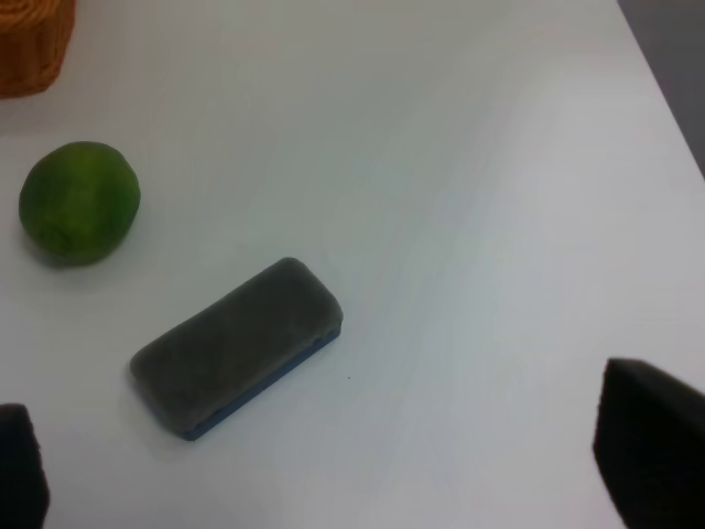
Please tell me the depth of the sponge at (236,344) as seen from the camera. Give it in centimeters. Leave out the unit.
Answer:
29.0
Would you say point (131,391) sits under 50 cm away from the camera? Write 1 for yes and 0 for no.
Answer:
1
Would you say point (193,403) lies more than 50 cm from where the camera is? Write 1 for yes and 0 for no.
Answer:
0
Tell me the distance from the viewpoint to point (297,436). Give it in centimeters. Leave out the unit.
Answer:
28.5
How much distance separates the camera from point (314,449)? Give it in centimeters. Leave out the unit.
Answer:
28.5
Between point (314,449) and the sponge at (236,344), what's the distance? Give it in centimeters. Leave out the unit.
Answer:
5.6
